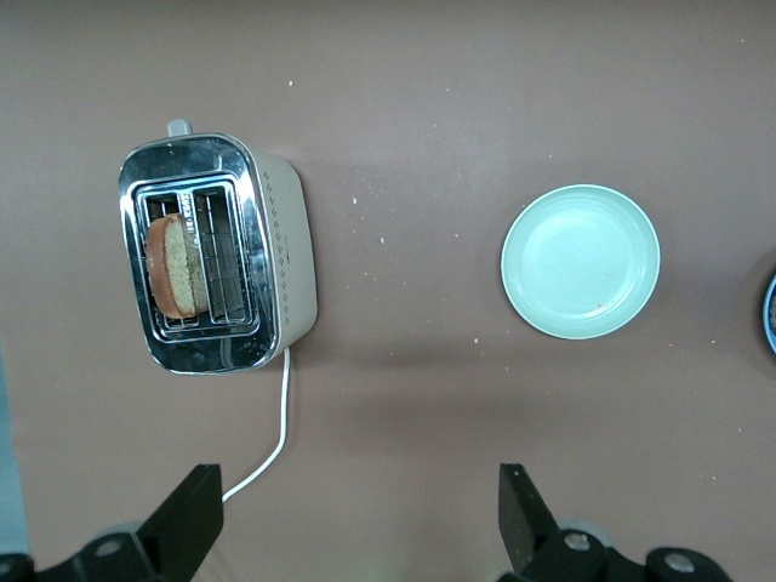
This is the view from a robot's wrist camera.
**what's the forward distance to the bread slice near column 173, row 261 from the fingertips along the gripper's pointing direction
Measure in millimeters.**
approx. 289 millimeters

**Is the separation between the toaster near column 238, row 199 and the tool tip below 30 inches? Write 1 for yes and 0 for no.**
1

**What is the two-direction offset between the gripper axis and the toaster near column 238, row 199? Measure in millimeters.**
left: 144 millimeters and up: 132 millimeters

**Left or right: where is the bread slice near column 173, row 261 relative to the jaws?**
left

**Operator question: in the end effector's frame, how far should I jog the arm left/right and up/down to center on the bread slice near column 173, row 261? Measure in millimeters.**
left: 198 millimeters and up: 71 millimeters

